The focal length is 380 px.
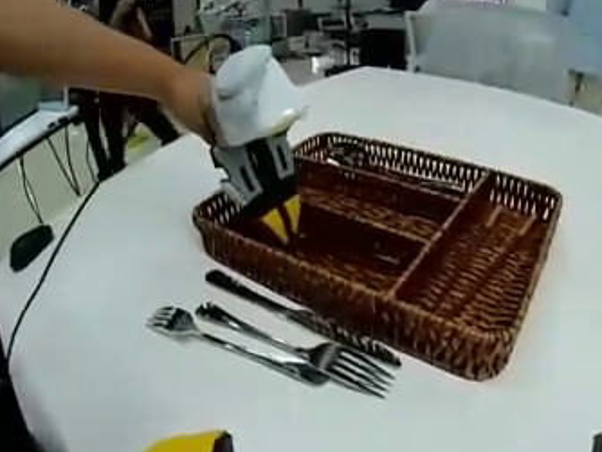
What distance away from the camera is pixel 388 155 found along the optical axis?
0.502 metres

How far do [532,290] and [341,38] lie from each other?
5365 mm

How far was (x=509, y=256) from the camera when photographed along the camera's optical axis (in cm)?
35.0

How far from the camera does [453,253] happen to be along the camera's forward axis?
0.363 m

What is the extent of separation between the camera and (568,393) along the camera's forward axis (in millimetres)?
221

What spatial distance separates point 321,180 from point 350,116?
327mm

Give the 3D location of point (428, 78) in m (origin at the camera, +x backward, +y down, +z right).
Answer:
(-1.011, -0.441, 0.344)

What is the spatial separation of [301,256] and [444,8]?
101.7 centimetres

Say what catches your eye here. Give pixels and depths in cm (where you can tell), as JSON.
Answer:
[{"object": "basket", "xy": [482, 326]}, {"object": "forks", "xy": [282, 352], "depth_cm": 31.3}]

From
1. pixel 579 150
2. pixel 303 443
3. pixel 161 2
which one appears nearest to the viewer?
pixel 303 443

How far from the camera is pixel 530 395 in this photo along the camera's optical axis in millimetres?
230

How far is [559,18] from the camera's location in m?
0.761

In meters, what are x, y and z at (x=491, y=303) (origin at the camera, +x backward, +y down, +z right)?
(-0.305, 0.069, 0.169)

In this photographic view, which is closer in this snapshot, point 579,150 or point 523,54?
point 579,150

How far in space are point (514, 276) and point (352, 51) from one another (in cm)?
482.4

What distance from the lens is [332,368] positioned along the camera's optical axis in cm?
27.8

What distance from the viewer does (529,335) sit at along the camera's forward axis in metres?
0.276

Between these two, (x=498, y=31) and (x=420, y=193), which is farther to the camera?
(x=498, y=31)
